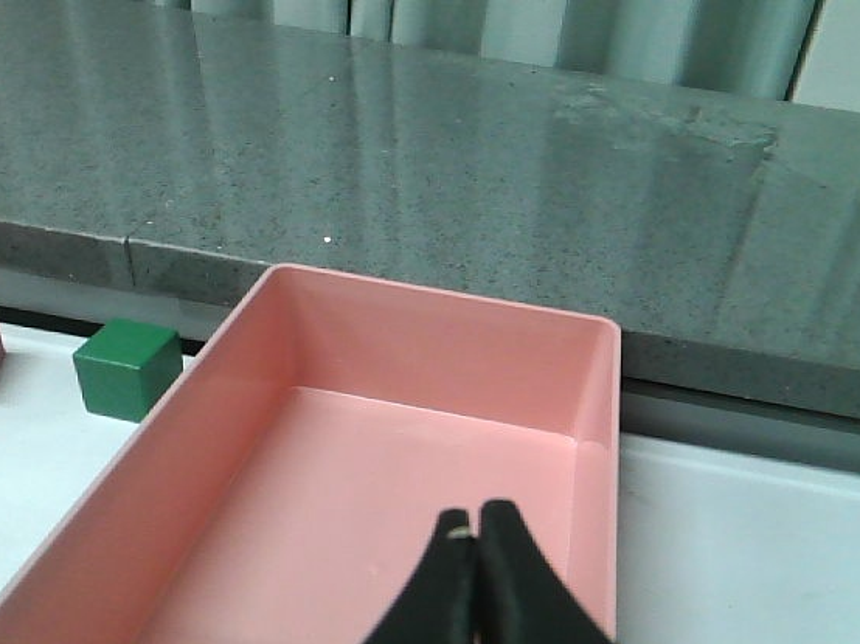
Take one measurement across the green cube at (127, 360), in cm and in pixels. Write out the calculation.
Physical span ≈ 6.7 cm
Opposite edges: (116, 418), (135, 322)
Span in pixels = √((135 - 116)² + (418 - 322)²) = 98 px
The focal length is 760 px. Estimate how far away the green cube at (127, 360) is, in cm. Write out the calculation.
Depth = focal length · physical span / span in pixels = 760 · 6.7 / 98 = 52.0 cm
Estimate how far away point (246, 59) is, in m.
0.899
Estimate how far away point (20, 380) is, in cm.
55.0
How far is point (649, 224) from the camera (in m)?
0.659
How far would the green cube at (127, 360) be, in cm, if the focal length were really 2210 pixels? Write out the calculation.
Depth = focal length · physical span / span in pixels = 2210 · 6.7 / 98 = 151.1 cm
